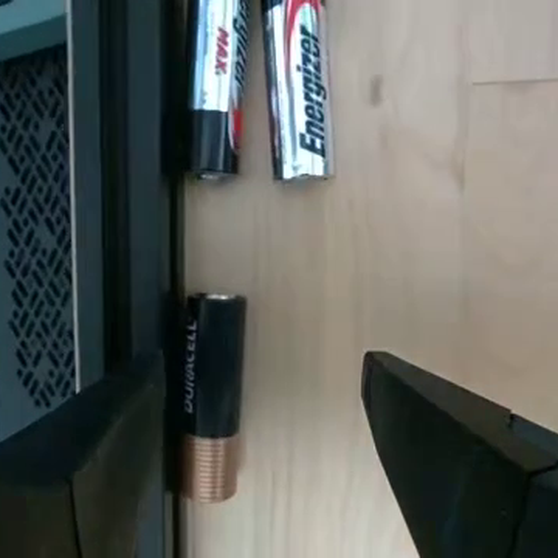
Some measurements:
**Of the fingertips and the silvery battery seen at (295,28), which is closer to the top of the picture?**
the silvery battery seen at (295,28)

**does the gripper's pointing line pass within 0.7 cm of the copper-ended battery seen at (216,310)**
no

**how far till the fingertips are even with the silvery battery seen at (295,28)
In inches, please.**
0.7 in

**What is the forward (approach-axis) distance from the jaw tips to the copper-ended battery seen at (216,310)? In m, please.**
0.006 m

